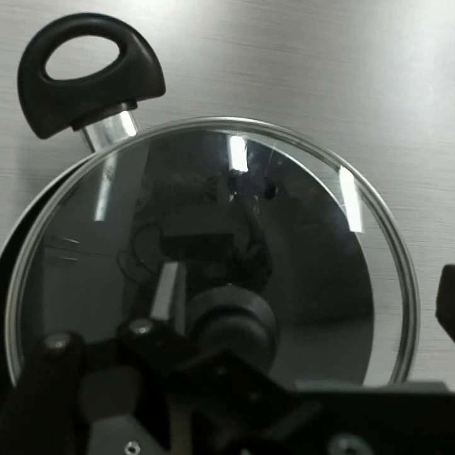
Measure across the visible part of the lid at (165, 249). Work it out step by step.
Real size ≈ 22.9 cm
Edge pixels: (25, 245), (409, 257)
Size in pixels = √((409 − 25)² + (257 − 245)²) = 384 px
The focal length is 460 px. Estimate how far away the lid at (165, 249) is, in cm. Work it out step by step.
Depth = focal length × real size / size in pixels = 460 × 22.9 / 384 = 27.4 cm
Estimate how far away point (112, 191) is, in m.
0.276
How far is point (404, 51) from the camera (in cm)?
43.1
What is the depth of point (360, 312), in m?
0.293
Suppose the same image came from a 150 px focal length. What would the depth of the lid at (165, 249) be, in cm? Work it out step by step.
Depth = focal length × real size / size in pixels = 150 × 22.9 / 384 = 8.9 cm
